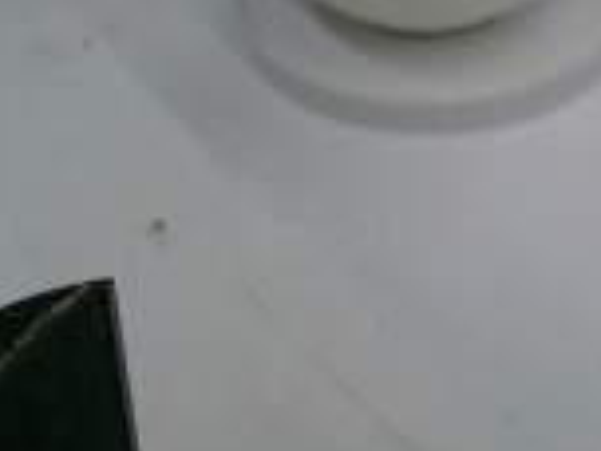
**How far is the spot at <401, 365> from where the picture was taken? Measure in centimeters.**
About 25.3 cm.

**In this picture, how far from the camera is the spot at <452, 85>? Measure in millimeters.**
I'd estimate 310 mm.

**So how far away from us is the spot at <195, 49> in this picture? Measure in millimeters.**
I'd say 369 mm.

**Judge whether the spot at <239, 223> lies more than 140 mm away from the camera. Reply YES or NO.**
YES

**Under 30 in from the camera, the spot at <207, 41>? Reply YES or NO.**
YES

